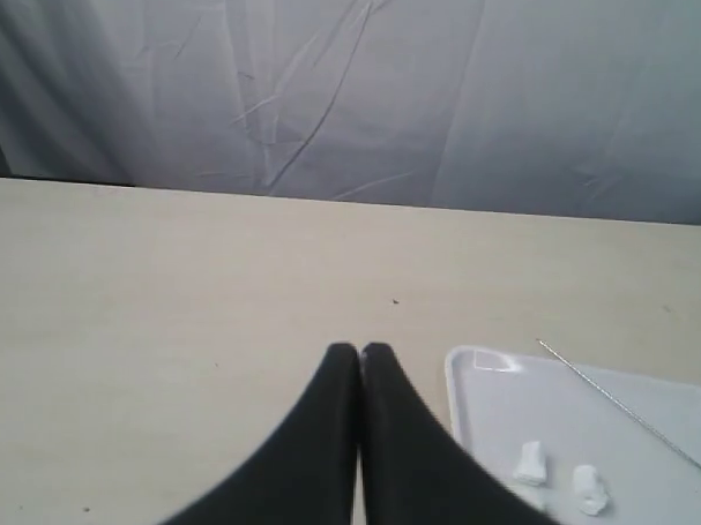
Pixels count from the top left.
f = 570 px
Is pixel x=121, y=392 farther from the camera than pixel x=586, y=376, or is it the other way around? Tell me briefly. My answer is pixel x=586, y=376.
Could you tell me how far apart pixel x=68, y=67 and pixel x=121, y=392 really are in cm? Tell me briefly. About 50.5 centimeters apart.
Distance from pixel x=431, y=381 to pixel x=586, y=376 in cm? Tell me briefly. I'd say 14.1 centimeters.
checking depth order, pixel x=253, y=134 or pixel x=173, y=342 nearer the camera? Tell me briefly. Pixel x=173, y=342 is closer to the camera.
What's the range from the camera to pixel x=68, y=67 in cm? Tell me briefly. Roughly 72.3 centimeters from the viewpoint.
Would pixel x=222, y=75 be farther from the viewpoint than pixel x=431, y=381? Yes
Tell me the distance between pixel x=222, y=75 and pixel x=253, y=134. (Unit: cm) Tell me briefly. Estimated: 8.9 centimeters.
